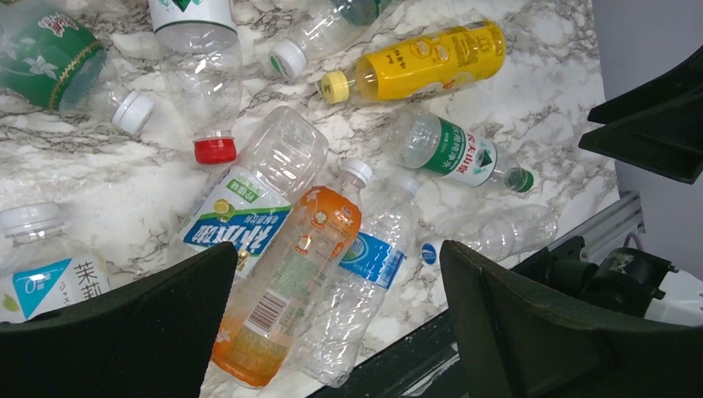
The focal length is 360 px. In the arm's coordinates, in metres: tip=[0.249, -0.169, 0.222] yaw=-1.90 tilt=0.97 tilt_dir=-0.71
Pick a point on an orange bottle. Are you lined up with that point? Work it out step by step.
Orange bottle: at (272, 300)
Where the gripper would land if it went straight down: (250, 227)
Gap right in the image: about 0.019 m
Gap up in the image: about -0.062 m
Image right, in the arm's axes = (cos(yaw), sin(yaw)) = (cos(-1.90), sin(-1.90)) = (-0.323, -0.946)
Image up, in the arm's axes = (-sin(yaw), cos(yaw)) = (0.946, -0.323)
Move = gap right * image right + gap up * image up = 0.019 * (-0.323, -0.946) + (-0.062) * (0.946, -0.323) = (-0.065, 0.002) m
New position = tip + move = (0.249, -0.169) + (-0.065, 0.002) = (0.184, -0.167) m
Length of the move = sqrt((-0.065)^2 + 0.002^2) = 0.065 m
Lined up (within 0.02 m)? 0.065 >= 0.02, so no
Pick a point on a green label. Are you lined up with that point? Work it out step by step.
Green label: at (47, 51)
Where the gripper would land if it went straight down: (250, 227)
Gap right in the image: about -0.124 m
Gap up in the image: about 0.112 m
Image right, in the arm's axes = (cos(yaw), sin(yaw)) = (cos(-1.90), sin(-1.90)) = (-0.323, -0.946)
Image up, in the arm's axes = (-sin(yaw), cos(yaw)) = (0.946, -0.323)
Move = gap right * image right + gap up * image up = -0.124 * (-0.323, -0.946) + 0.112 * (0.946, -0.323) = (0.146, 0.081) m
New position = tip + move = (0.249, -0.169) + (0.146, 0.081) = (0.395, -0.088) m
Length of the move = sqrt(0.146^2 + 0.081^2) = 0.167 m
Lined up (within 0.02 m)? 0.167 >= 0.02, so no
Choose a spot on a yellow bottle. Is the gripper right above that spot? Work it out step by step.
Yellow bottle: at (443, 60)
Where the gripper would land if it went straight down: (250, 227)
Gap right in the image: about 0.199 m
Gap up in the image: about 0.168 m
Image right, in the arm's axes = (cos(yaw), sin(yaw)) = (cos(-1.90), sin(-1.90)) = (-0.323, -0.946)
Image up, in the arm's axes = (-sin(yaw), cos(yaw)) = (0.946, -0.323)
Move = gap right * image right + gap up * image up = 0.199 * (-0.323, -0.946) + 0.168 * (0.946, -0.323) = (0.095, -0.243) m
New position = tip + move = (0.249, -0.169) + (0.095, -0.243) = (0.344, -0.412) m
Length of the move = sqrt(0.095^2 + (-0.243)^2) = 0.261 m
Lined up (within 0.02 m)? 0.261 >= 0.02, so no
